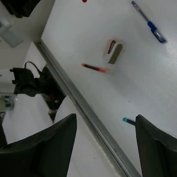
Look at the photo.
Lining my fingers up with the metal rail at pixel column 92, row 119 takes a sideways move of 2.2 inches to the left.
Depth-wise, along the approach, the metal rail at pixel column 92, row 119 lies in front of the fingers by 7.4 inches.
